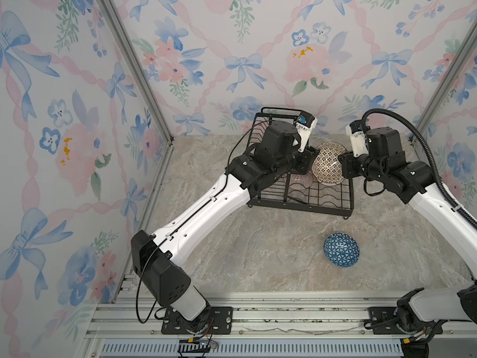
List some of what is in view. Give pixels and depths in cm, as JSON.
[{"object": "blue triangle pattern bowl", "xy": [341, 248], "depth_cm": 88.5}, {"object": "aluminium base rail", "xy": [320, 324], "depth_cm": 75.9}]
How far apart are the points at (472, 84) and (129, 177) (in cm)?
128.5
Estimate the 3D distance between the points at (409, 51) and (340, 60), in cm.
24.9
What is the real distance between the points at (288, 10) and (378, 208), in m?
0.781
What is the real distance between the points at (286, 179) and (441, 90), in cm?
75.2
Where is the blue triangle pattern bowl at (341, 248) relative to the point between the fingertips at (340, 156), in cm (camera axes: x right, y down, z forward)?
3.2, 31.3, 11.4
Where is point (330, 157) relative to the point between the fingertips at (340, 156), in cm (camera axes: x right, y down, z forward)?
-2.9, 0.2, 0.7
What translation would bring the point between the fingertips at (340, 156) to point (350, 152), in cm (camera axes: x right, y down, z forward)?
0.3, -0.9, -9.9
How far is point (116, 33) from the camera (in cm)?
84.9
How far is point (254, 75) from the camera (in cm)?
102.2
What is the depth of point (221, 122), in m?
1.193
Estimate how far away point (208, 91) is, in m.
1.074
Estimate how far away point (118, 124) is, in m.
0.877
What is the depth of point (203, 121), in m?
1.194
